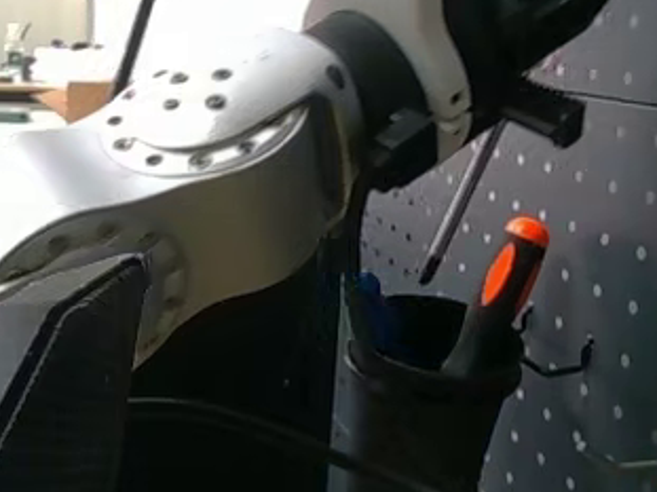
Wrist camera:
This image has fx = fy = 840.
**Need to know if the spot at (639, 165) is further from the camera than the spot at (70, 161).
A. No B. Yes**
B

**Give the 3D distance separating the orange-handled screwdriver at (503, 279) and the black cup at (415, 438).
A. 8.2 cm B. 5.4 cm**
A

**Depth reading at the orange-handled screwdriver at (503, 279)?
A. 82.0 cm B. 38.3 cm**
B

**distance from camera to the spot at (444, 142)?
A. 24.2 cm B. 50.3 cm**
A

**the black cup at (415, 438) further than 16 cm from cam
A. No B. Yes**
B

**Is the spot at (267, 155) less than 50 cm from the camera?
A. No B. Yes**
B

